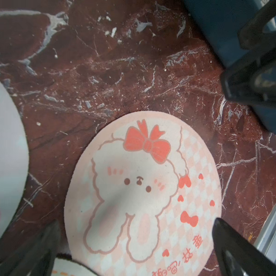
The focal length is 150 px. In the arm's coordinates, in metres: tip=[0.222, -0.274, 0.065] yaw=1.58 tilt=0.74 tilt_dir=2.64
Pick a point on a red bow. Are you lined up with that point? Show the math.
Red bow: at (134, 140)
Going straight down, the gripper lands at: (112, 204)
Offset right in the picture ≈ 0.023 m
Offset up in the picture ≈ 0.057 m
Picture right, in the arm's axes = (cos(yaw), sin(yaw)) = (cos(1.58), sin(1.58)) = (-0.009, 1.000)
Picture up, in the arm's axes = (-sin(yaw), cos(yaw)) = (-1.000, -0.009)
Move = offset right * picture right + offset up * picture up = 0.023 * (-0.009, 1.000) + 0.057 * (-1.000, -0.009) = (-0.057, 0.022) m
Target = tip + move = (0.222, -0.274) + (-0.057, 0.022) = (0.165, -0.252) m
Length of the move = sqrt((-0.057)^2 + 0.022^2) = 0.061 m
Lined up (within 0.02 m)? 0.061 >= 0.02, so no
